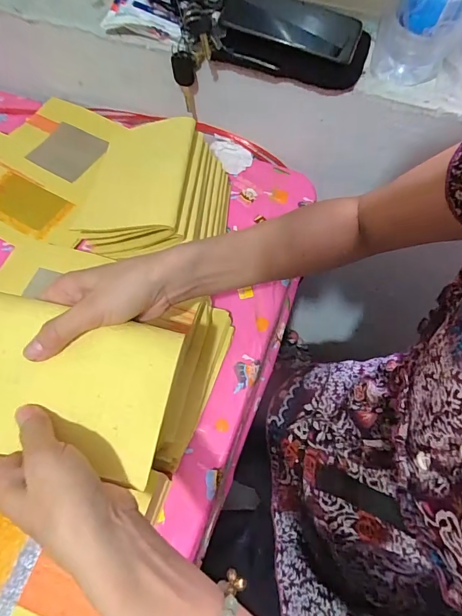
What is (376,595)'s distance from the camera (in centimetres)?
40.6

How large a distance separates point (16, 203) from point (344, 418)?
1.741 ft

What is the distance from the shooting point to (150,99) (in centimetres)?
57.6

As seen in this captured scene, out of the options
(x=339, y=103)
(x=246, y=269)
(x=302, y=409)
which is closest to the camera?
(x=246, y=269)

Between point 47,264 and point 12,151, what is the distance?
0.933 feet

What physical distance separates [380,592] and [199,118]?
0.61 meters

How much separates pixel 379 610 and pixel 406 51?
58.2 centimetres

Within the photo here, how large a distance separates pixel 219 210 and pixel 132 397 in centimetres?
30.5

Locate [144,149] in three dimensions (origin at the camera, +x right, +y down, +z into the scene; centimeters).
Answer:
(-11.3, -20.8, 48.9)

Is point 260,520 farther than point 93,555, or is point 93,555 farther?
point 260,520

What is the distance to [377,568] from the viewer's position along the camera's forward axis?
15.97 inches

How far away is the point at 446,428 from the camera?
0.28m

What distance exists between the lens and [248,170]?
554mm

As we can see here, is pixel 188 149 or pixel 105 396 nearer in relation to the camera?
pixel 105 396

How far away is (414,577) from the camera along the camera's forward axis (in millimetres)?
384

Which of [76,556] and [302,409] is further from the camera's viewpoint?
[302,409]

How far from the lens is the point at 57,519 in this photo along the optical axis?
223mm

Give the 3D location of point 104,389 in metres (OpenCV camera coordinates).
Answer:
(-0.093, 0.058, 0.289)

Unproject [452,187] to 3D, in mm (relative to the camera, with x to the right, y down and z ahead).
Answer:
(162, -89, 281)

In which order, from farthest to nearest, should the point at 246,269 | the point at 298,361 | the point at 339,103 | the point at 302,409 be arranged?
the point at 298,361 → the point at 302,409 → the point at 339,103 → the point at 246,269

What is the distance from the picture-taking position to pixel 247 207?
0.54m

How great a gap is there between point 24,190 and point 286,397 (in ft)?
1.61

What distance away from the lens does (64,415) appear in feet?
0.94
